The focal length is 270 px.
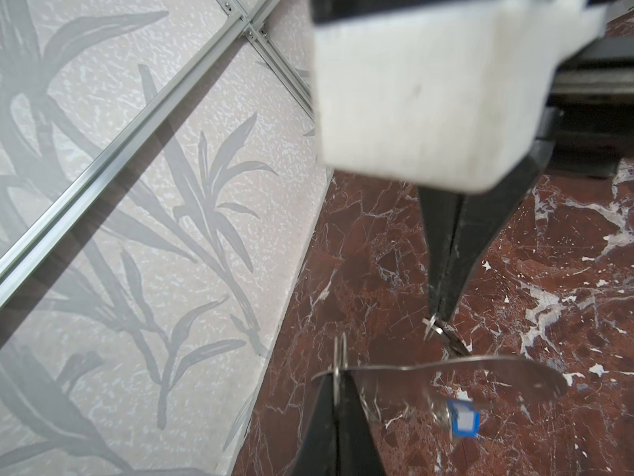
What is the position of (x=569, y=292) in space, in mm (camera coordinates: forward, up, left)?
(265, -55, -273)

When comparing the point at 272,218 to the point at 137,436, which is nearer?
the point at 137,436

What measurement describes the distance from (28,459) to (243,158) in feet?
1.747

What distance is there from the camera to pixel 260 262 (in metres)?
0.613

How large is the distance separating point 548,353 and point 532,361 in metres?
0.019

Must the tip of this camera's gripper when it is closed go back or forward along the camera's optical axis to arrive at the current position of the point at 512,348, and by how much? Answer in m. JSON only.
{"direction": "forward", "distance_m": 0.182}

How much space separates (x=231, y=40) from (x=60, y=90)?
32.9 cm

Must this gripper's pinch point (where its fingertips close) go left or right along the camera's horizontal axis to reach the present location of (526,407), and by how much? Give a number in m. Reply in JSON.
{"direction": "right", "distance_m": 0.199}

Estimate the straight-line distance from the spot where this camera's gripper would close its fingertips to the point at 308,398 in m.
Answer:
0.387

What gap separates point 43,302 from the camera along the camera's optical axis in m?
0.383

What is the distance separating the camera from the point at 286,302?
2.035ft

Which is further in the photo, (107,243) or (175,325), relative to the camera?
(175,325)

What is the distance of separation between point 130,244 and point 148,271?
0.161 feet

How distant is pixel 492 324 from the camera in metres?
0.301

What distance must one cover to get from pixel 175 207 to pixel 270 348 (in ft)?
1.068

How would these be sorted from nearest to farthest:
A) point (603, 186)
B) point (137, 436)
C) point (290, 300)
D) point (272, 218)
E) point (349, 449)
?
1. point (349, 449)
2. point (603, 186)
3. point (137, 436)
4. point (290, 300)
5. point (272, 218)

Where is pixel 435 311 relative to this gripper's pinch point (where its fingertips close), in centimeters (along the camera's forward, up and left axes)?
(2.8, 1.8, -4.9)

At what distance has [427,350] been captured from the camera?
0.339 metres

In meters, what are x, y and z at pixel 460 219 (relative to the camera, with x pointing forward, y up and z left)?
(0.100, 0.007, -0.056)

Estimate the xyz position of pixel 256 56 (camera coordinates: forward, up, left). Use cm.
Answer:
(68.8, 42.8, 15.0)

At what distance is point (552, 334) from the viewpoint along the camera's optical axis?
25.8cm

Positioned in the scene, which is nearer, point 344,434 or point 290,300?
point 344,434

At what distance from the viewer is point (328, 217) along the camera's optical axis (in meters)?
0.665

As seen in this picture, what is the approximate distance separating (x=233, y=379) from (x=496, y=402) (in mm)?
448

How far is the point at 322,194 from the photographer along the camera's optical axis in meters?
0.740

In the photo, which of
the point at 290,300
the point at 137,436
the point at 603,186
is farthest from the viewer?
the point at 290,300

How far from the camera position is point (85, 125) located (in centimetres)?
44.0
